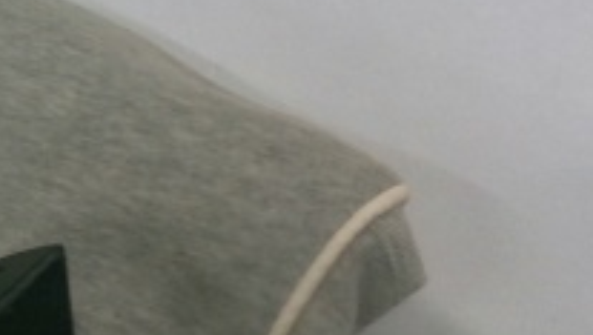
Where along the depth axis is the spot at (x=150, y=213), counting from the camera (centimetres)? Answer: 11.1
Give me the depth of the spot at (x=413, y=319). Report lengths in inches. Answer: 5.5
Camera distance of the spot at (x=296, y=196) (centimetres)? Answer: 10.3
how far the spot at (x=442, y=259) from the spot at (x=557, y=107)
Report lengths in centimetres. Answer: 5.2
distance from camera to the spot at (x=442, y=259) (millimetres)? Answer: 145
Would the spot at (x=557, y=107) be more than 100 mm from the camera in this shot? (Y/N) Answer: Y.
